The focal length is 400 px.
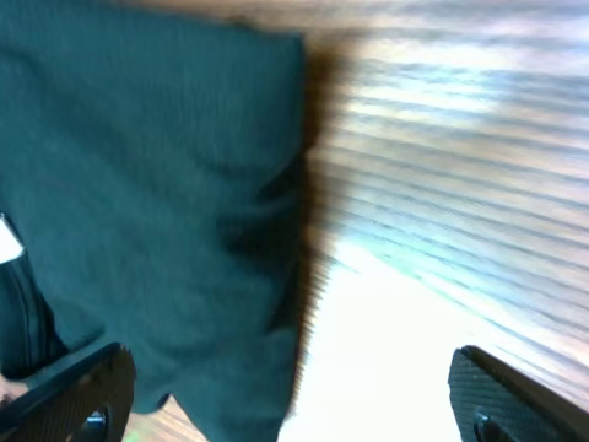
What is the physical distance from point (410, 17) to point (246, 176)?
0.08 m

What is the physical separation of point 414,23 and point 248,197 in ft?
0.29

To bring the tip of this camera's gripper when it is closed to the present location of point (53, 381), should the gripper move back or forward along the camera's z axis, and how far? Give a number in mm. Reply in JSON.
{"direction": "back", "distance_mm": 23}

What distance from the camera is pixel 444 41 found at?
0.448 ft

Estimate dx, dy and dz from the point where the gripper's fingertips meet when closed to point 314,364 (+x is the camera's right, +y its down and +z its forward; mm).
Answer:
(12, 43, 121)

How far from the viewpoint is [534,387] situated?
7.0cm

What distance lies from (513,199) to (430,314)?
61 millimetres

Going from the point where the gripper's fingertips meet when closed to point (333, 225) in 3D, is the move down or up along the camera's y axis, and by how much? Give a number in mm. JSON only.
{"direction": "up", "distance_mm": 33}

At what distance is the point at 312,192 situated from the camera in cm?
18.1

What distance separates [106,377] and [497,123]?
140 millimetres

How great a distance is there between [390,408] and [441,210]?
0.11m

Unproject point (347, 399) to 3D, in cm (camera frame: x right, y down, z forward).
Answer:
(2.9, 9.6, 21.3)

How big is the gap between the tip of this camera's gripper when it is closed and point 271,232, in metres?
0.09

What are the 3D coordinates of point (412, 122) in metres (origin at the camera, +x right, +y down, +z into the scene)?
(0.045, -0.037, 0.151)

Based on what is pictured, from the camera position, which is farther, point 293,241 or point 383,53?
point 293,241

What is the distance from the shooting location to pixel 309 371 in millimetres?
219

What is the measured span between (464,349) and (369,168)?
91 millimetres

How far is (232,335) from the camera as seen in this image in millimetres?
195

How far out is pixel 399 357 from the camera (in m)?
0.19

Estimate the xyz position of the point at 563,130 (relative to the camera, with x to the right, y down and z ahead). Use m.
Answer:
(0.088, -0.030, 0.130)

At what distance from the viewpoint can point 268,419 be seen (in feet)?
0.74

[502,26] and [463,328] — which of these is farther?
[463,328]

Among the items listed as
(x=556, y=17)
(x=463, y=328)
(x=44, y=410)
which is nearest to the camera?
(x=44, y=410)

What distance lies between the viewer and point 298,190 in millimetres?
178

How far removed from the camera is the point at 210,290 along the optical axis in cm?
18.6

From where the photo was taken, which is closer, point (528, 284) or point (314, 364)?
point (528, 284)

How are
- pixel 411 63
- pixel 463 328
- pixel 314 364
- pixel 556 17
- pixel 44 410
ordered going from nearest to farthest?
pixel 44 410, pixel 556 17, pixel 411 63, pixel 463 328, pixel 314 364
